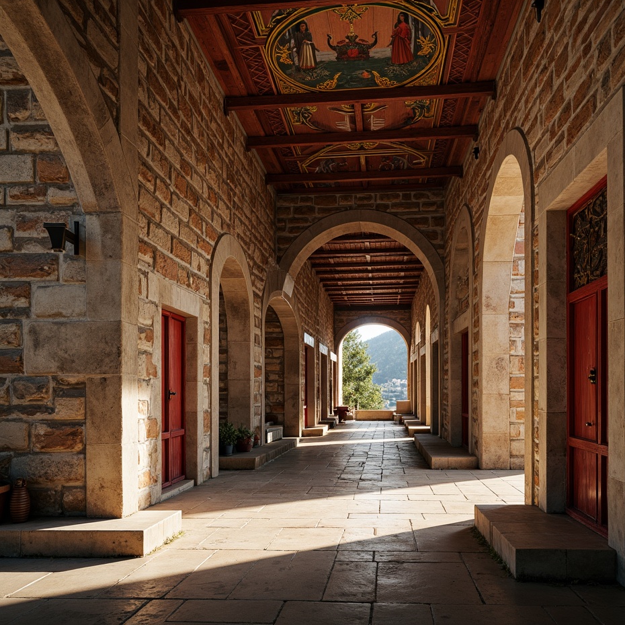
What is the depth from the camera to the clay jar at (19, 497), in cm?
368.2
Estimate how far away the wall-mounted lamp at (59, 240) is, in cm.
366.8
